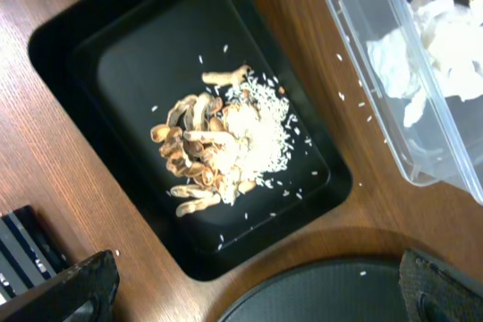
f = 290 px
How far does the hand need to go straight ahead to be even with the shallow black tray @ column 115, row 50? 9.2 inches
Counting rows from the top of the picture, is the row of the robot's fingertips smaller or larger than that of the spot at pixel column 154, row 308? Smaller
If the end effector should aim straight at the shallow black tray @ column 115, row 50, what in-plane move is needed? Left: 5.6 inches, up: 1.8 inches
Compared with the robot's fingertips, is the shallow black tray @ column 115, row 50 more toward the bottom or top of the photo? Top
